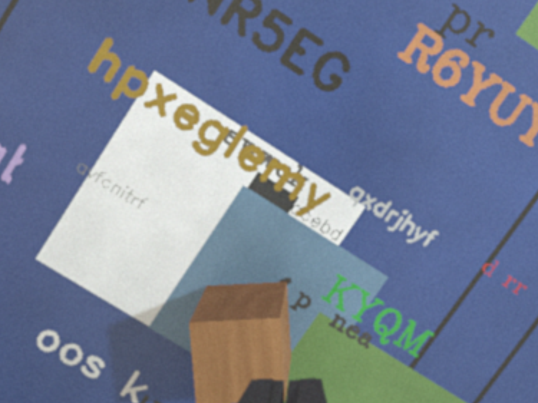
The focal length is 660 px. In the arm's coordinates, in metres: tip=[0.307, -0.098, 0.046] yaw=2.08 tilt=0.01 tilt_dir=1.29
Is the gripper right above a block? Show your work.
Block: at (238, 340)
Going straight down, the gripper lands at: (314, 185)
Gap right in the image: about -0.025 m
Gap up in the image: about -0.045 m
Image right, in the arm's axes = (cos(yaw), sin(yaw)) = (cos(2.08), sin(2.08)) = (-0.487, 0.873)
Image up, in the arm's axes = (-sin(yaw), cos(yaw)) = (-0.873, -0.487)
Move = gap right * image right + gap up * image up = -0.025 * (-0.487, 0.873) + (-0.045) * (-0.873, -0.487) = (0.051, 0.000) m
Target = tip + move = (0.307, -0.098) + (0.051, 0.000) = (0.358, -0.098) m
Distance to move = sqrt(0.051^2 + 0.000^2) = 0.051 m
Lined up (within 0.02 m)? 0.051 >= 0.02, so no
